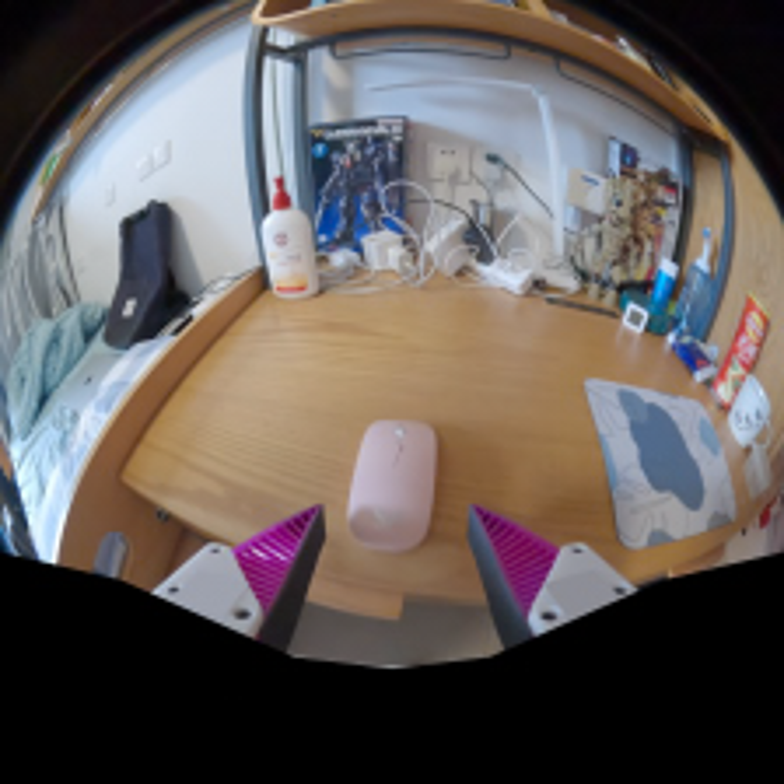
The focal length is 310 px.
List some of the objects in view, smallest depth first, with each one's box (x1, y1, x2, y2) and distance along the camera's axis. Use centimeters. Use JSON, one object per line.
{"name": "pink computer mouse", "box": [346, 420, 438, 553], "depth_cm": 20.9}
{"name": "white square object", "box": [623, 301, 648, 332], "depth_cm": 39.9}
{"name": "white lotion bottle", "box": [262, 178, 318, 298], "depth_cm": 40.2}
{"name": "white power strip", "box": [476, 259, 536, 294], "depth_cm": 44.3}
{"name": "robot model box", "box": [308, 116, 406, 252], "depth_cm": 44.8}
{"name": "white power strip", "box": [424, 217, 472, 276], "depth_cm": 46.7}

